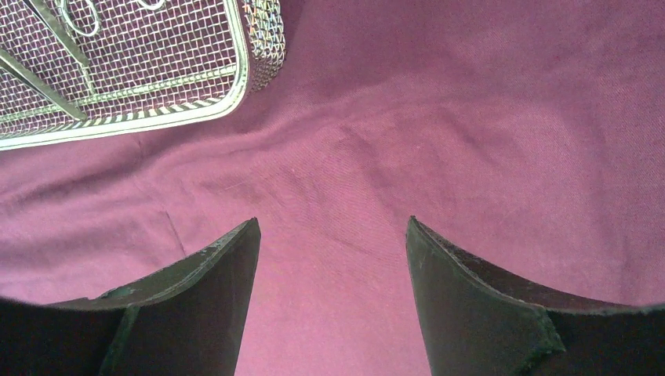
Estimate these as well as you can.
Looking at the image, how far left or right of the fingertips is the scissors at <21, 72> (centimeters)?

left: 23.4 cm

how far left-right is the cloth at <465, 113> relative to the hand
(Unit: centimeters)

right: 7.6 cm

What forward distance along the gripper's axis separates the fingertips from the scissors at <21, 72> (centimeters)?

14.6 cm

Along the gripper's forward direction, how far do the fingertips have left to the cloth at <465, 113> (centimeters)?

7.3 cm

